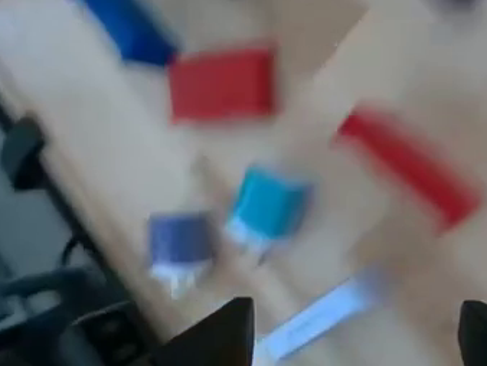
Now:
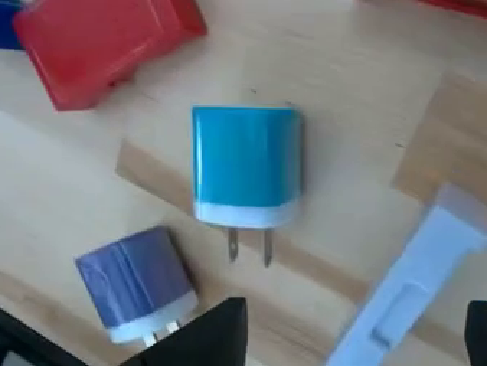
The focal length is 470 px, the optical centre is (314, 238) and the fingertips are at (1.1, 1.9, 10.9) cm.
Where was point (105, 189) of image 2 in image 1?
[179, 176]
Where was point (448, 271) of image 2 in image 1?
[339, 319]
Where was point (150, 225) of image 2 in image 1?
[199, 208]
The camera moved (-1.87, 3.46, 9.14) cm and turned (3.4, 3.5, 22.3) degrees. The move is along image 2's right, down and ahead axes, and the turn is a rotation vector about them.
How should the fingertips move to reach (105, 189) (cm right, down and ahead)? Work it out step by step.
Match in image 1: (179, 176)
Lens distortion: small
Corrected for the turn = (179, 176) rotated by (-3.4, -3.5, -22.3) degrees = (140, 265)
Shift in y = 265 - 189 = 76 px
Pixels from centre = 265 - 238 = 27 px
Depth = (focal length * move down - pixels from centre * move ahead) / shift = (470 * 3.46 - 27 * 9.14) / 76 = (1626.2 - 246.78) / 76 = 1379.42 / 76 = 18.2 cm
Right of the camera = (x - centre x) * depth / focal length = (105 - 314) * 18.2 / 470 = -8.1 cm
Down from the camera = (y - centre y) * depth / focal length = (189 - 238) * 18.2 / 470 = -1.9 cm
From the fingertips = (right, down, depth) - fingertips = (-8.1, -1.9, 18.2) - (1.1, 1.9, 10.9) = (-9.2, -3.8, 7.3) cm
Between the fingers? no
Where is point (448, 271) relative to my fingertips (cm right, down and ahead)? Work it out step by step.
Match in image 1: (339, 319)
Lens distortion: small
Corrected for the turn = (339, 319) rotated by (-3.4, -3.5, -22.3) degrees = (346, 337)
Shift in x = 346 - 448 = -102 px
Pixels from centre = 346 - 314 = 32 px
Depth = (focal length * move right - pixels from centre * move ahead) / shift = (470 * (-1.87) - 32 * 9.14) / (-102) = (-878.9 - 292.48) / (-102) = -1171.38 / (-102) = 11.5 cm
Right of the camera = (x - centre x) * depth / focal length = (448 - 314) * 11.5 / 470 = 3.3 cm
Down from the camera = (y - centre y) * depth / focal length = (271 - 238) * 11.5 / 470 = 0.8 cm
From the fingertips = (right, down, depth) - fingertips = (3.3, 0.8, 11.5) - (1.1, 1.9, 10.9) = (2.2, -1.1, 0.6) cm
Between the fingers? maybe
